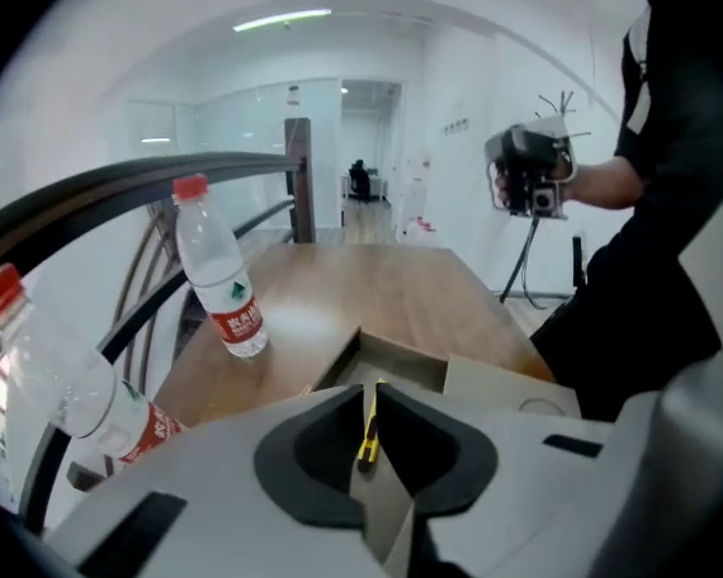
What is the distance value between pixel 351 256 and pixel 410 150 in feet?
8.519

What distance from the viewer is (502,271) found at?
1.647 m

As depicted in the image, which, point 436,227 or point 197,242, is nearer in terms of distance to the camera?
point 197,242

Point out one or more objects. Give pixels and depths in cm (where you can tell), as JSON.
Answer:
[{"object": "knife", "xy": [368, 432]}, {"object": "box wall", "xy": [403, 355], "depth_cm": 25.5}]

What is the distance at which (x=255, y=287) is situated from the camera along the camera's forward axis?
0.418 m

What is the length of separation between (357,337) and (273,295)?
0.748 feet

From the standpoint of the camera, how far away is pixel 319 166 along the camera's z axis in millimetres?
2807

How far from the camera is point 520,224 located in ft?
4.508

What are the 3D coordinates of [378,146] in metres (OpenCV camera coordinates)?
(0.519, -4.689, 5.436)

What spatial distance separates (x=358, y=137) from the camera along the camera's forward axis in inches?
207.11

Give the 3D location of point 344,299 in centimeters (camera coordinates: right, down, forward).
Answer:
(-3.5, 2.2, 38.8)

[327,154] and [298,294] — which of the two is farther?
[327,154]

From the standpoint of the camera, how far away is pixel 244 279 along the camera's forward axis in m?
0.224

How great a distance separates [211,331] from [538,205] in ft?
1.855

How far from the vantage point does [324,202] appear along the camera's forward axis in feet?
10.316

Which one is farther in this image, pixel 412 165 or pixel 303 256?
pixel 412 165

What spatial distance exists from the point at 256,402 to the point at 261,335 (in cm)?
9.9

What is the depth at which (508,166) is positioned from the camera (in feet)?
0.583
